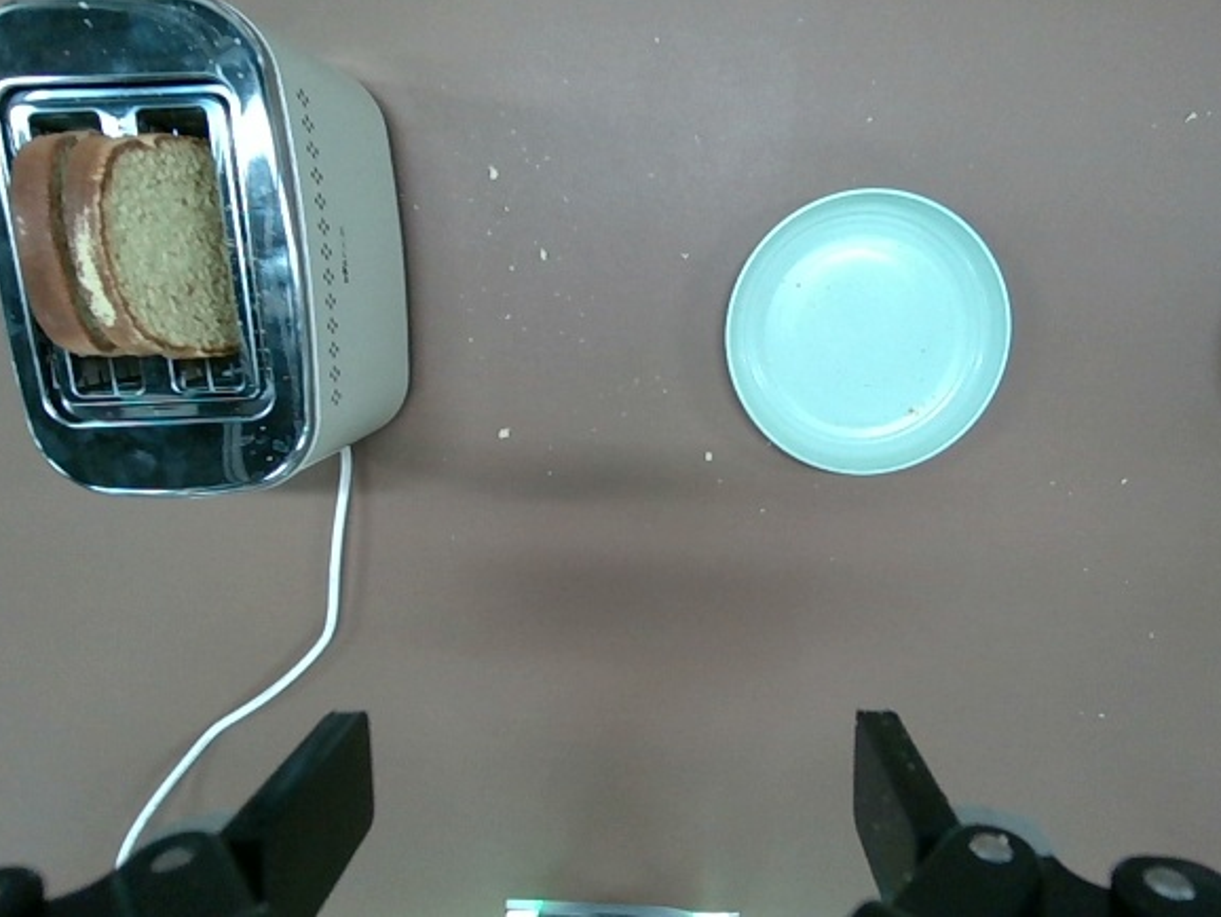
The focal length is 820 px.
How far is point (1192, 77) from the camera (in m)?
0.555
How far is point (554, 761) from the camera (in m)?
0.649
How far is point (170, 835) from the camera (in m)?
0.107
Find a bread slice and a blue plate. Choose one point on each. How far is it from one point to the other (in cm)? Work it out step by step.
Bread slice: at (142, 197), depth ≈ 37.4 cm
Blue plate: at (869, 326), depth ≈ 58.1 cm
Gap across the image ≈ 38.7 cm
Depth gap = 58.1 - 37.4 = 20.7 cm
Distance = √(gap across the image² + depth gap²) = √(38.7² + 20.7²) = 43.9 cm
